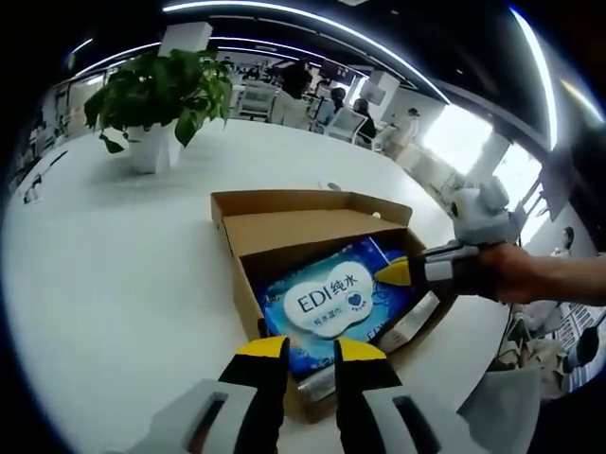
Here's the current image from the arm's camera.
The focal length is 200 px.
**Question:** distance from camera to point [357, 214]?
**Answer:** Point [357, 214] sits about 387 mm away.

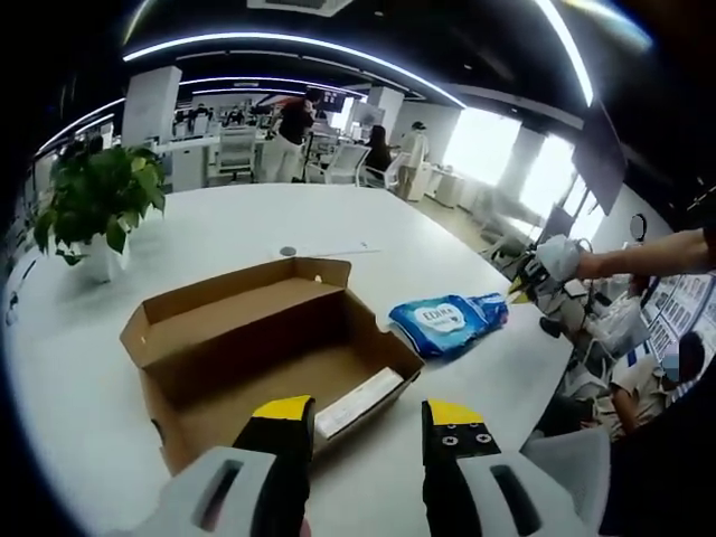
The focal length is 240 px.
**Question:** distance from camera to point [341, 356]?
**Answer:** Point [341, 356] sits about 339 mm away.

